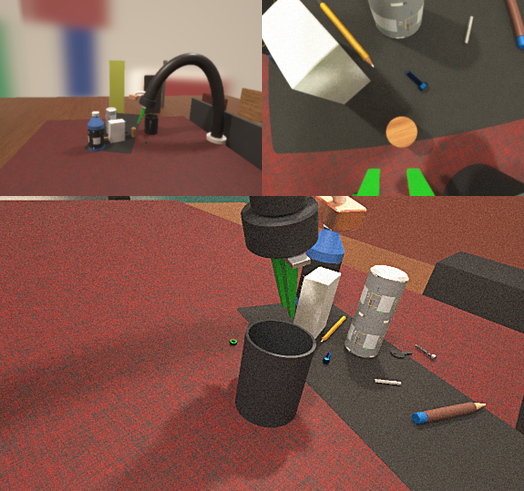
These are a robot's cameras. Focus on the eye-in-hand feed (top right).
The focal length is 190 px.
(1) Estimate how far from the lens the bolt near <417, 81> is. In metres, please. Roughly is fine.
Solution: 0.19 m
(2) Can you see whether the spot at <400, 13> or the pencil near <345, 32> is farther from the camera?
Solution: the pencil near <345, 32>
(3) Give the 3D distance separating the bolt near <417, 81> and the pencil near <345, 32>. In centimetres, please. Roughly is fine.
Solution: 10 cm
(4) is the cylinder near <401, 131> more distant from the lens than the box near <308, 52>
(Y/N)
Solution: Y
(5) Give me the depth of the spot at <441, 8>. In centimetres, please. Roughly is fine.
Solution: 20 cm
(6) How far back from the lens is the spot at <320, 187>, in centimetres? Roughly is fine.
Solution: 19 cm
